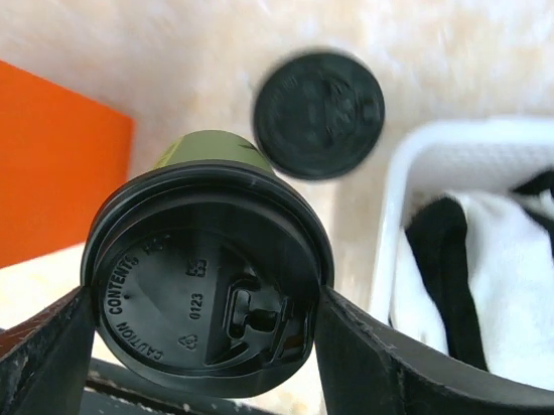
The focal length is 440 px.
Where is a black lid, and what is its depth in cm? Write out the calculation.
Position in the image: (319, 98)
Edges: (253, 115), (384, 115)
Span in the image = 384 - 253 = 131 px
True span ≈ 8.5 cm
Depth = focal length × true span / span in the image = 440 × 8.5 / 131 = 28.5 cm
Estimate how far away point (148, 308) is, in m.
0.14
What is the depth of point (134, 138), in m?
0.43
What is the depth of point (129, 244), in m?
0.13
